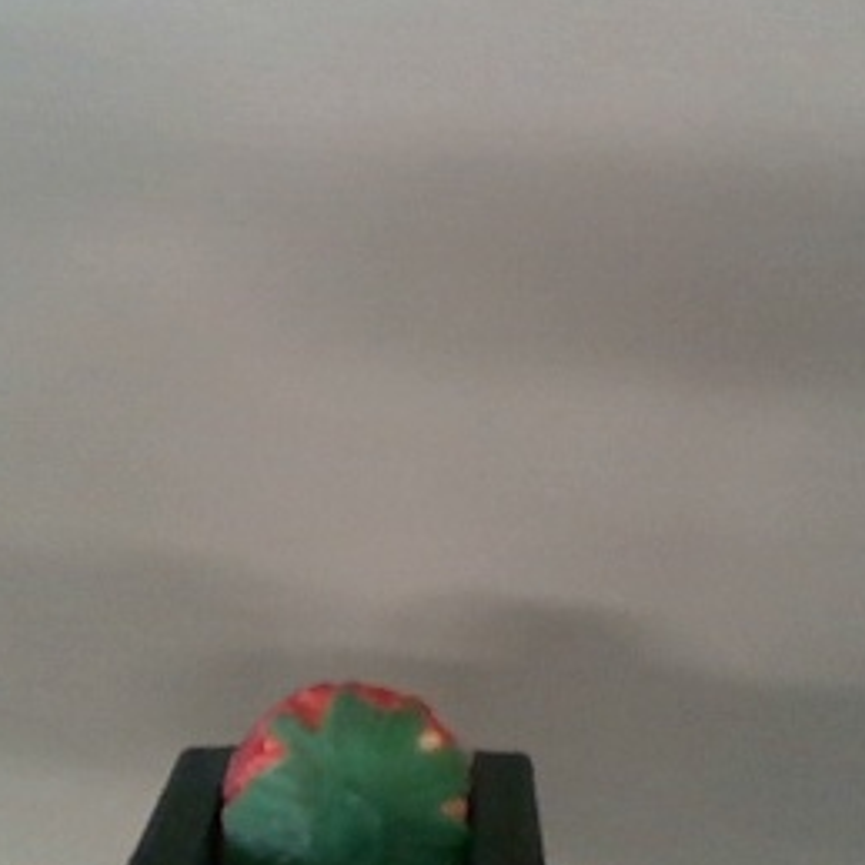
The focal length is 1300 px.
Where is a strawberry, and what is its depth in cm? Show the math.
Pixel: (345, 789)
Opposite edges: (222, 833), (465, 833)
Apparent span = 465 - 222 = 243 px
Actual span: about 2.5 cm
Distance from the camera = focal length * actual span / apparent span = 1300 * 2.5 / 243 = 13.4 cm
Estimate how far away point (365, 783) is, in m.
0.133
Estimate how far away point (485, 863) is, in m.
0.132
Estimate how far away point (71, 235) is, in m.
0.179
